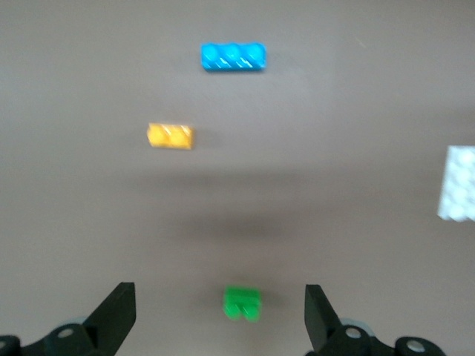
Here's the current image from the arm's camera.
If the image is cropped to the columns between its left edge and the small green two-stud brick at pixel [241, 302]'s center, is the yellow block at pixel [168, 136]'s center inside the crop? Answer in JSON. -> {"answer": "yes"}
A horizontal line sweeps down the photo from the top edge. Which of the small green two-stud brick at pixel [241, 302] or the yellow block at pixel [168, 136] does it touch first? Answer in JSON. -> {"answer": "the yellow block"}
Would moving the gripper rightward in the image take it from the small green two-stud brick at pixel [241, 302] toward the yellow block at pixel [168, 136]? Answer in JSON. -> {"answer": "no"}
